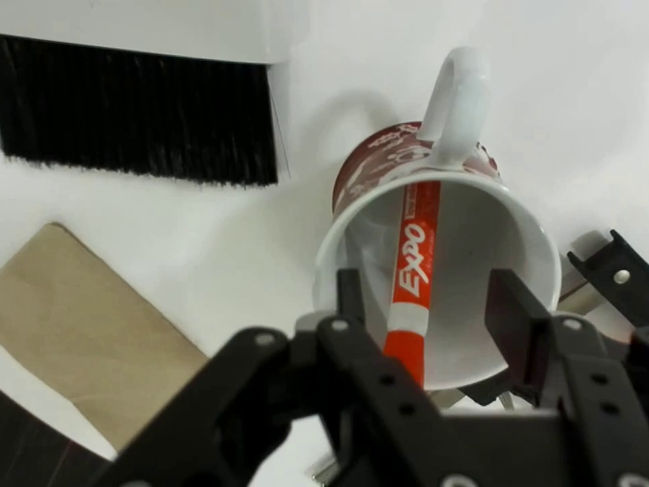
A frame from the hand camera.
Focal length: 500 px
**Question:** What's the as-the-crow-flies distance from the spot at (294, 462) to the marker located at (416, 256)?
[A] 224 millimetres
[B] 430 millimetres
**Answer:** [A] 224 millimetres

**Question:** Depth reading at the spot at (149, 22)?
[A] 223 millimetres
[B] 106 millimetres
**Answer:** [A] 223 millimetres

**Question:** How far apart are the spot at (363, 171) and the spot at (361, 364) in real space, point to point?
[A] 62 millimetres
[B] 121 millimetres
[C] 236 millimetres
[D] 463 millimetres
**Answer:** [B] 121 millimetres

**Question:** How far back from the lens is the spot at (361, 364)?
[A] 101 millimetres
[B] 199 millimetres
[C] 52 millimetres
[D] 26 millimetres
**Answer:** [A] 101 millimetres

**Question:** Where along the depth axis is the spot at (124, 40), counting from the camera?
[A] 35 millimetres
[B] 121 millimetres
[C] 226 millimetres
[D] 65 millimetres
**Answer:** [C] 226 millimetres

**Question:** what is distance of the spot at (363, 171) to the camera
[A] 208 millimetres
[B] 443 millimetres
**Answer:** [A] 208 millimetres

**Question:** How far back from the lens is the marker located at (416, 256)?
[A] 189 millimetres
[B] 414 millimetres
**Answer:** [A] 189 millimetres

